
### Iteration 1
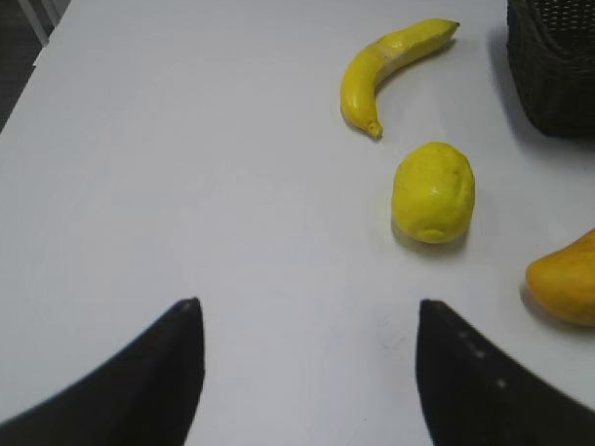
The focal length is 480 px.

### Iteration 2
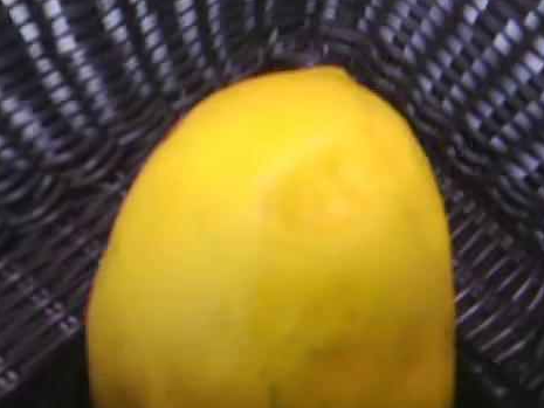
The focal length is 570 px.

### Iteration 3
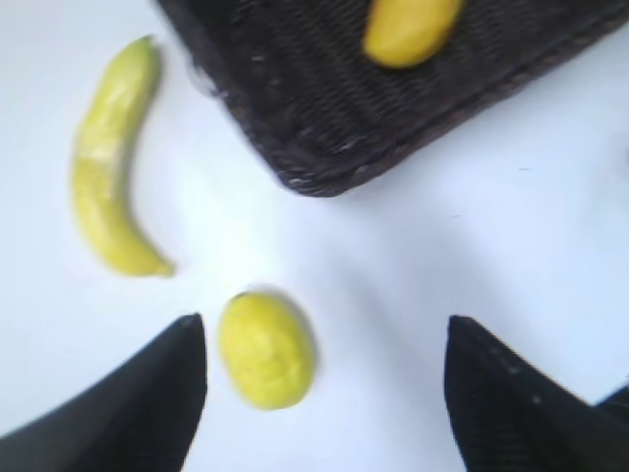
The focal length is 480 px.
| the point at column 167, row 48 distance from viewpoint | 0.396m |
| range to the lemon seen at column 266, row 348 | 0.337m |
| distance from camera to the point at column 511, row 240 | 0.372m |
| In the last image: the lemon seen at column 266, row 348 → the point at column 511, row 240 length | 0.202m |
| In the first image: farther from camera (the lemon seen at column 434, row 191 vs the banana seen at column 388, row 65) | the banana |
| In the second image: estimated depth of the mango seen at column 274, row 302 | 0.079m |
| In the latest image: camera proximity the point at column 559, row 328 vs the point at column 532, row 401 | the point at column 532, row 401 |
